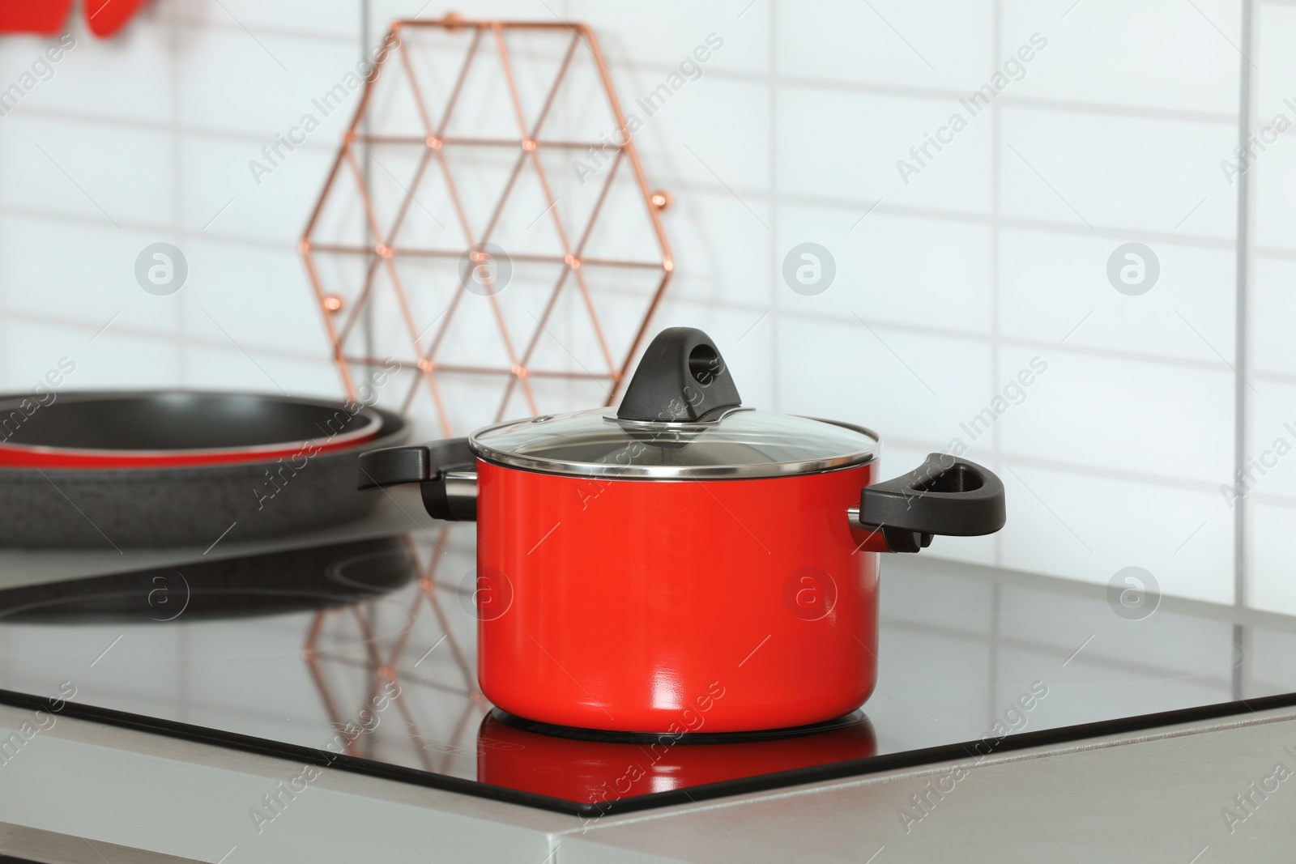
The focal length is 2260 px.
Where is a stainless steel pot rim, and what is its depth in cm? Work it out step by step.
Pixel: (674, 472)
Edge pixels: (472, 449), (872, 460)
Apparent size = sqrt((872 - 472)**2 + (460 - 449)**2) = 400 px
Actual size ~ 18.9 cm
Depth = focal length * actual size / apparent size = 2260 * 18.9 / 400 = 106.8 cm
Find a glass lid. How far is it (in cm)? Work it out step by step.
Pixel: (675, 443)
Edge pixels: (470, 440), (874, 447)
Apparent size = sqrt((874 - 470)**2 + (447 - 440)**2) = 404 px
Actual size ~ 19.3 cm
Depth = focal length * actual size / apparent size = 2260 * 19.3 / 404 = 108.0 cm
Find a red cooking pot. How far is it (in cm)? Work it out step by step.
Pixel: (680, 551)
Edge pixels: (360, 483), (997, 530)
Apparent size = sqrt((997 - 360)**2 + (530 - 483)**2) = 639 px
Actual size ~ 30.3 cm
Depth = focal length * actual size / apparent size = 2260 * 30.3 / 639 = 107.2 cm
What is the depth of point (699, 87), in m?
1.603
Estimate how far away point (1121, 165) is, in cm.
141.4
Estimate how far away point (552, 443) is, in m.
1.090
